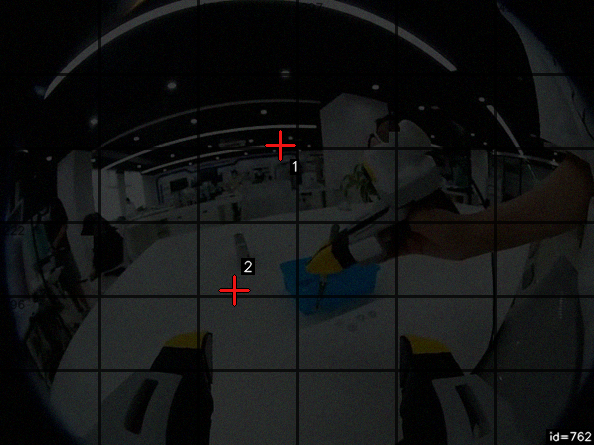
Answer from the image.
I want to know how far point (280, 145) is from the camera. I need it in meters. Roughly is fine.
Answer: ~4.8 m.
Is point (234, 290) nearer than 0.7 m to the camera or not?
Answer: Yes.
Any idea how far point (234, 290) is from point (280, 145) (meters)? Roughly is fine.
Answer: ~5.2 m.
